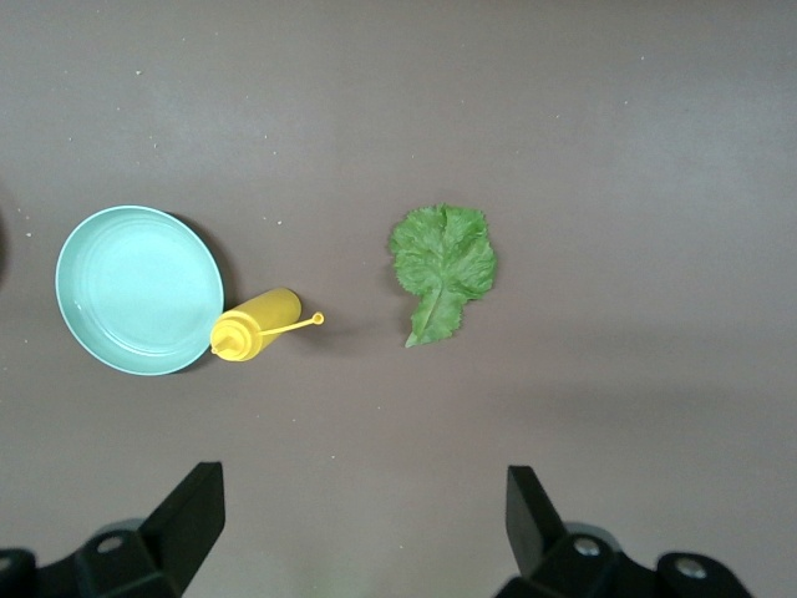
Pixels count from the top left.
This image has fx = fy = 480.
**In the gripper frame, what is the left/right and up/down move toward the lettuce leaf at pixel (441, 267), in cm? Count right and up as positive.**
(5.8, 5.4)

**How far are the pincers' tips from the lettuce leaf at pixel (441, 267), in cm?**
39.1

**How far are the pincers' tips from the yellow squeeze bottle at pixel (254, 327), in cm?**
30.0

